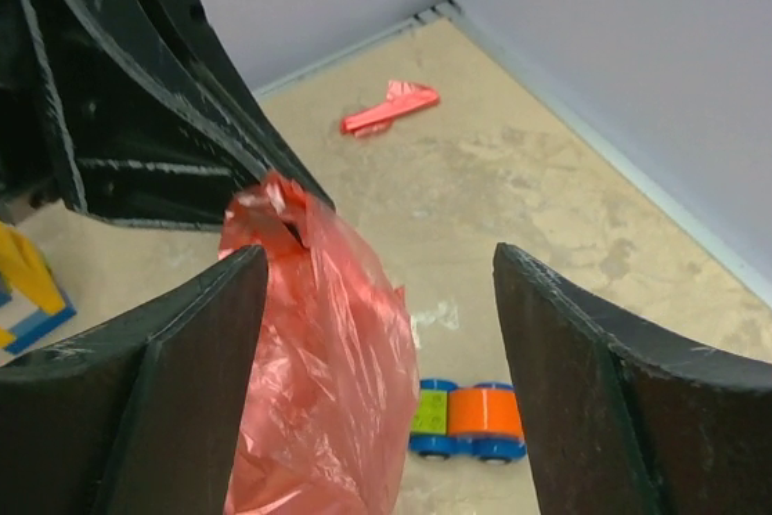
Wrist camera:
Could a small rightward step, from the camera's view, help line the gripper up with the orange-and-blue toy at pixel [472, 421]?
yes
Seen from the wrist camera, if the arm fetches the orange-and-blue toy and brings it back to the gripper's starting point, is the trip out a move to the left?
no
